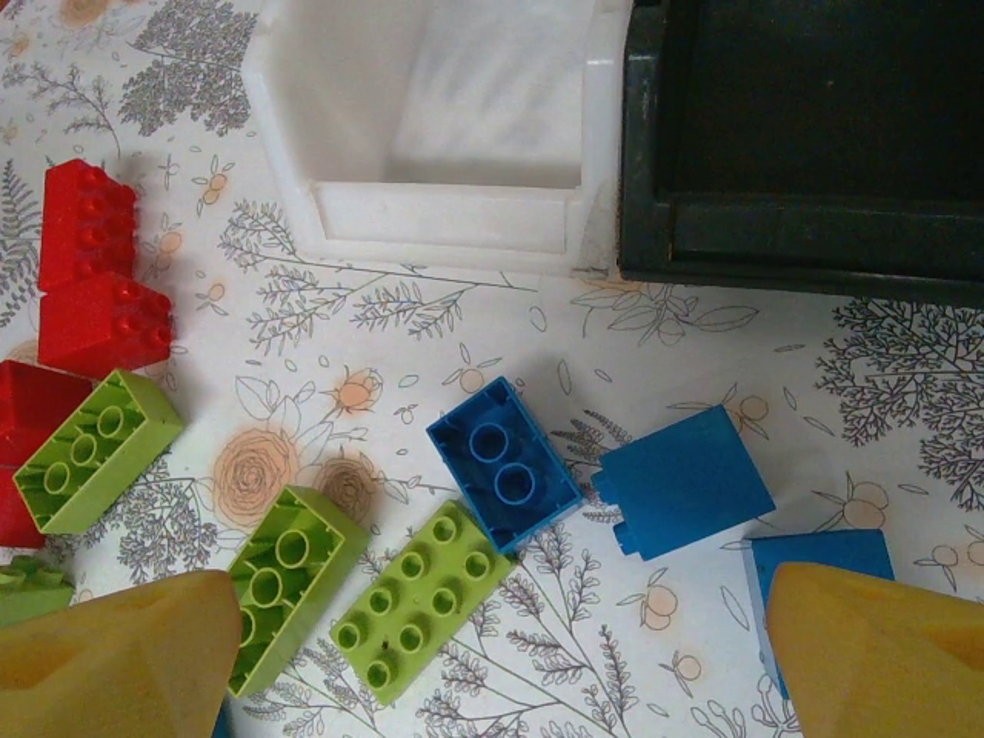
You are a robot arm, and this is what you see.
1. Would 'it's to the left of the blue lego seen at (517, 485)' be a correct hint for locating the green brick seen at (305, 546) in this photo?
yes
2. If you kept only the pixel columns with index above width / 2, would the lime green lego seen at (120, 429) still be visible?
no
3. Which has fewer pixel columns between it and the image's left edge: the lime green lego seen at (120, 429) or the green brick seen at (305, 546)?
the lime green lego
